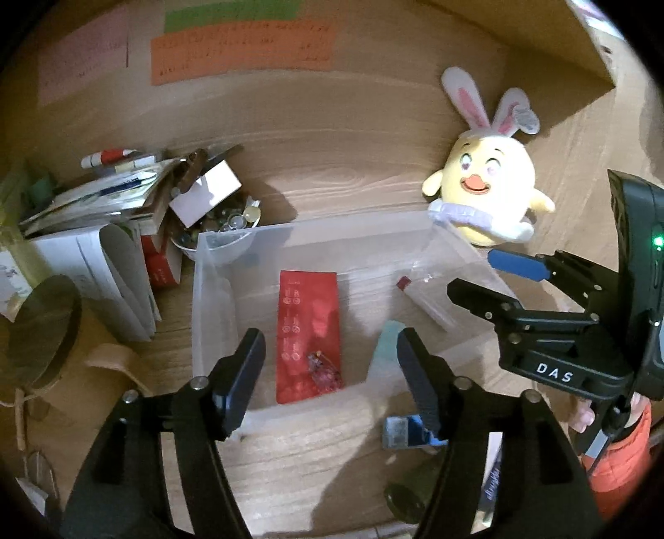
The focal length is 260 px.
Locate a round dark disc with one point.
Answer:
(42, 328)

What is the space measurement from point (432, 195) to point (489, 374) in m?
0.30

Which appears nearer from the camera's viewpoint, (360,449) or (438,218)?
(360,449)

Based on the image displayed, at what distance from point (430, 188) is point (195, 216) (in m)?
0.35

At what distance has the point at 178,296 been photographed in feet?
0.81

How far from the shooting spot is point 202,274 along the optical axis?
6.82 inches

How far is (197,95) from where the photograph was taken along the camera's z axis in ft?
0.67

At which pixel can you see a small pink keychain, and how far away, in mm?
(326, 371), 195 mm

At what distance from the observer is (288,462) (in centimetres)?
14.8

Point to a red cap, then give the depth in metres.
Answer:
(403, 282), 0.284 metres

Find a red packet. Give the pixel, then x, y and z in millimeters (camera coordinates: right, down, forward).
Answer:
(309,332), at (-19, 55, 213)

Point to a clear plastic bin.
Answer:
[199,290]

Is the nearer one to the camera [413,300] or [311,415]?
[311,415]

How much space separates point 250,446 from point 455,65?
515mm

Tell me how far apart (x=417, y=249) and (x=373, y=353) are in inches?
5.92

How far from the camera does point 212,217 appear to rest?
0.24 metres

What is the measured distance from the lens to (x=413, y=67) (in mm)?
254

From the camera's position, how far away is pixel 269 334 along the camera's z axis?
0.23m

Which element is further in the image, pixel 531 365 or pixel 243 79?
pixel 243 79

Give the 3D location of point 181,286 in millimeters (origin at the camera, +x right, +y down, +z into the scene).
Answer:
(-172, 21, 256)

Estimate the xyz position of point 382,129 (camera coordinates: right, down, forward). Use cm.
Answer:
(7.1, -19.4, 31.5)

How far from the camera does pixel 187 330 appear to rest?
21.9 cm
